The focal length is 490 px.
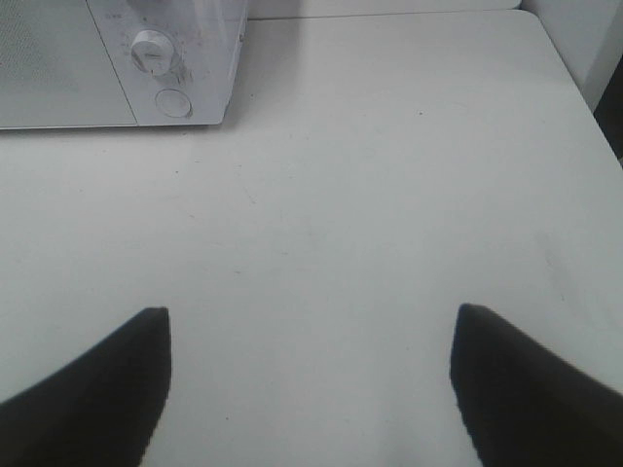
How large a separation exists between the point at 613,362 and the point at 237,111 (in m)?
0.437

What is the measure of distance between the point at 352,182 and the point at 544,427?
0.412 meters

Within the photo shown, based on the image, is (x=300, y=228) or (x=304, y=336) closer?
(x=304, y=336)

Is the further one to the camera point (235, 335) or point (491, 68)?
point (491, 68)

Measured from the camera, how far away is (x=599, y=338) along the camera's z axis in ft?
1.223

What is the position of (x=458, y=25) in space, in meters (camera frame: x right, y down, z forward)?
(0.199, -0.257, 0.665)

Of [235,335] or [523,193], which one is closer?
[235,335]

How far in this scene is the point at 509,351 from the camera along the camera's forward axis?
9.3 cm

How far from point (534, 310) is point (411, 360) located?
4.32 inches

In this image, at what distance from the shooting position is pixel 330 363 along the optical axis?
0.369 m

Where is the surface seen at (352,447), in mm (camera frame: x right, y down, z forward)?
(28, 157, 331)

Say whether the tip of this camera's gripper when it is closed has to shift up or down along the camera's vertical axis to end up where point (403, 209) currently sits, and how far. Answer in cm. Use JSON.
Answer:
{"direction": "up", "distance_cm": 3.6}

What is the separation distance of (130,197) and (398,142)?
283 mm

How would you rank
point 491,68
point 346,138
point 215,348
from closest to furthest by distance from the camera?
1. point 215,348
2. point 346,138
3. point 491,68

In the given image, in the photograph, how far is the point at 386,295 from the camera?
0.403 meters

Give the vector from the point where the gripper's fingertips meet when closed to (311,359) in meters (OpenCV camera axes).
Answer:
(0.000, 0.079, 0.251)

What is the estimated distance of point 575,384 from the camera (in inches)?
3.22

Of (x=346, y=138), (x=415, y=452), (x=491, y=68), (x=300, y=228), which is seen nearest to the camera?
(x=415, y=452)

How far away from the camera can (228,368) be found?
0.370 m

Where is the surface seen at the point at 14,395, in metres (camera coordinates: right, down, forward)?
(-0.220, 0.134, 0.364)

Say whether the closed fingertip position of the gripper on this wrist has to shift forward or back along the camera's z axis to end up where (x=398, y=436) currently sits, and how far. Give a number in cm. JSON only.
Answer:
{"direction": "forward", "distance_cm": 21.4}

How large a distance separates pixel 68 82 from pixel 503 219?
1.450 ft

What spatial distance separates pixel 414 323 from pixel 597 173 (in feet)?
0.834

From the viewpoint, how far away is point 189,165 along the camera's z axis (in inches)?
20.20

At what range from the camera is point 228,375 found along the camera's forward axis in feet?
1.204

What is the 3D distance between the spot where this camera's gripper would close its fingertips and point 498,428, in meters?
0.045

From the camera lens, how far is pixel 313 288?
1.349 ft
